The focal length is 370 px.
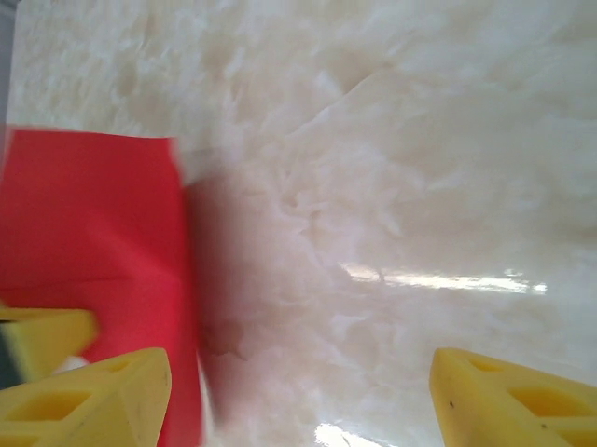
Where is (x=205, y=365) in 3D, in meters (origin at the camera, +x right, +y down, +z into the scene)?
(-0.068, 0.101, 0.266)

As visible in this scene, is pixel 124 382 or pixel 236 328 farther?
pixel 236 328

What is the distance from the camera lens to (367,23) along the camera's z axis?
213 mm

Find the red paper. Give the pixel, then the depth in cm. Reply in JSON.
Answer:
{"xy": [85, 214], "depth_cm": 20.0}

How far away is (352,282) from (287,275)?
0.045 m

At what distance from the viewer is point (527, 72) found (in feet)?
0.543

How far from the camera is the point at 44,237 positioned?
0.198 metres

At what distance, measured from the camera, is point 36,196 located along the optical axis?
7.79 inches

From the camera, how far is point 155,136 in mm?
323

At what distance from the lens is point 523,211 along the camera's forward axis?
16.2 cm

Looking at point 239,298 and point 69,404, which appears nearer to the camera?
point 69,404

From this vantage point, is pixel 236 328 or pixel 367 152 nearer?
pixel 367 152

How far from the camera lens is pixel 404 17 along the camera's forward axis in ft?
0.657

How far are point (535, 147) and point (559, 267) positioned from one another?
5.3cm

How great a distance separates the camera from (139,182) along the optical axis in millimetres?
210

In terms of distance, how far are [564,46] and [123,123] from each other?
0.346 meters

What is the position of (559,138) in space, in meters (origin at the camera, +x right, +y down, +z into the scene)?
(0.113, -0.039, 0.157)

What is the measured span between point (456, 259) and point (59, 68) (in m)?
0.500
